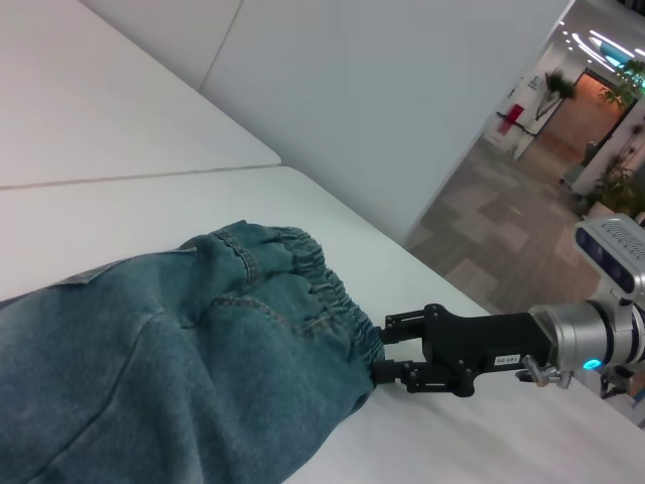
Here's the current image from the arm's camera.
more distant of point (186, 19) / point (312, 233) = Point (186, 19)
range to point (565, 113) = 567.5 cm
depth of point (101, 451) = 27.9 cm
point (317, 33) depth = 85.3 cm
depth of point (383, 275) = 71.4 cm
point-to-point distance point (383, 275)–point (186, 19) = 51.7 cm
